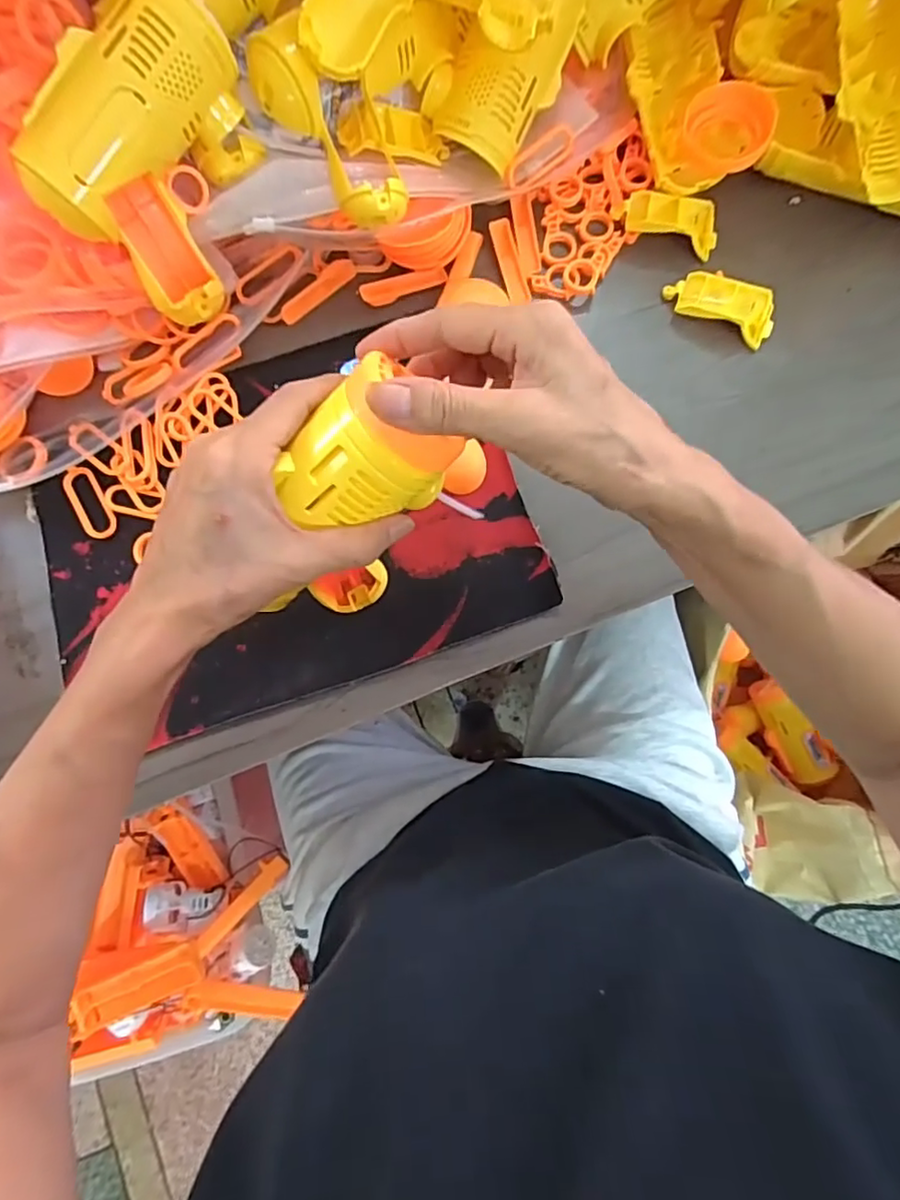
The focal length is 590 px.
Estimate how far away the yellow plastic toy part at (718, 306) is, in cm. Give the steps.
Edges: (666, 285), (771, 335)
Physical size ≈ 8.0 cm
Size in the image = √((771 - 666)² + (335 - 285)²) = 116 px
Distance from the camera = focal length · physical size / size in the image = 590 · 8.0 / 116 = 40.7 cm
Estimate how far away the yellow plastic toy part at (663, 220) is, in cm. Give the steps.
Edges: (624, 203), (717, 240)
Physical size ≈ 7.0 cm
Size in the image = √((717 - 624)² + (240 - 203)²) = 100 px
Distance from the camera = focal length · physical size / size in the image = 590 · 7.0 / 100 = 41.3 cm
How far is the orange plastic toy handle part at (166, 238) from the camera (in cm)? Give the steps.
Edges: (136, 179), (209, 318)
Physical size ≈ 9.6 cm
Size in the image = √((209 - 136)² + (318 - 179)²) = 157 px
Distance from the camera = focal length · physical size / size in the image = 590 · 9.6 / 157 = 36.1 cm
